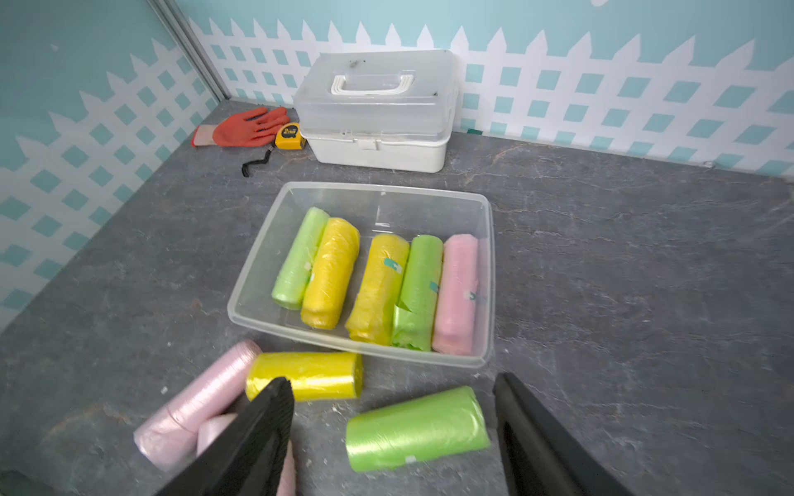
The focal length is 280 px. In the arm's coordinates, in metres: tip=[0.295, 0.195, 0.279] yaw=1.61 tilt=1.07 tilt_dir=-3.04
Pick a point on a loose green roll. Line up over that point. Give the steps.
Loose green roll: pixel (417, 429)
Where the gripper would land: (419, 430)
Gap right in the picture ≈ -0.002 m
Gap up in the picture ≈ 0.000 m
Picture right, in the arm's axes = (cos(yaw), sin(yaw)) = (cos(1.61), sin(1.61)) = (-0.039, 0.999)
Picture up, in the arm's axes = (-sin(yaw), cos(yaw)) = (-0.999, -0.039)
Move = gap right × picture right + gap up × picture up = -0.002 × (-0.039, 0.999) + 0.000 × (-0.999, -0.039) = (0.000, -0.002) m
New position = tip + move = (0.295, 0.195) + (0.000, -0.002) = (0.295, 0.193) m
Length of the move = √(0.000² + (-0.002)²) = 0.002 m
Lined up to begin with (within 0.02 m)? 0.002 < 0.02, so yes
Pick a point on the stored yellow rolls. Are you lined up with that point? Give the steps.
Stored yellow rolls: pixel (331, 275)
Where the gripper would land: (419, 430)
Gap right in the picture ≈ -0.110 m
Gap up in the picture ≈ 0.165 m
Picture right, in the arm's axes = (cos(yaw), sin(yaw)) = (cos(1.61), sin(1.61)) = (-0.039, 0.999)
Picture up, in the arm's axes = (-sin(yaw), cos(yaw)) = (-0.999, -0.039)
Move = gap right × picture right + gap up × picture up = -0.110 × (-0.039, 0.999) + 0.165 × (-0.999, -0.039) = (-0.161, -0.116) m
New position = tip + move = (0.295, 0.195) + (-0.161, -0.116) = (0.134, 0.079) m
Length of the move = √((-0.161)² + (-0.116)²) = 0.198 m
Lined up (within 0.02 m)? 0.198 ≥ 0.02, so no
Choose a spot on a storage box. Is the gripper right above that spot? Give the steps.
Storage box: pixel (379, 189)
Where the gripper would land: (419, 430)
Gap right in the picture ≈ -0.040 m
Gap up in the picture ≈ 0.266 m
Picture right, in the arm's axes = (cos(yaw), sin(yaw)) = (cos(1.61), sin(1.61)) = (-0.039, 0.999)
Picture up, in the arm's axes = (-sin(yaw), cos(yaw)) = (-0.999, -0.039)
Move = gap right × picture right + gap up × picture up = -0.040 × (-0.039, 0.999) + 0.266 × (-0.999, -0.039) = (-0.264, -0.050) m
New position = tip + move = (0.295, 0.195) + (-0.264, -0.050) = (0.031, 0.145) m
Length of the move = √((-0.264)² + (-0.050)²) = 0.269 m
Lined up (within 0.02 m)? 0.269 ≥ 0.02, so no
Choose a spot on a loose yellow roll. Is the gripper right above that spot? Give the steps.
Loose yellow roll: pixel (307, 376)
Where the gripper would land: (419, 430)
Gap right in the picture ≈ -0.123 m
Gap up in the picture ≈ 0.047 m
Picture right, in the arm's axes = (cos(yaw), sin(yaw)) = (cos(1.61), sin(1.61)) = (-0.039, 0.999)
Picture up, in the arm's axes = (-sin(yaw), cos(yaw)) = (-0.999, -0.039)
Move = gap right × picture right + gap up × picture up = -0.123 × (-0.039, 0.999) + 0.047 × (-0.999, -0.039) = (-0.042, -0.125) m
New position = tip + move = (0.295, 0.195) + (-0.042, -0.125) = (0.253, 0.070) m
Length of the move = √((-0.042)² + (-0.125)²) = 0.132 m
Lined up (within 0.02 m)? 0.132 ≥ 0.02, so no
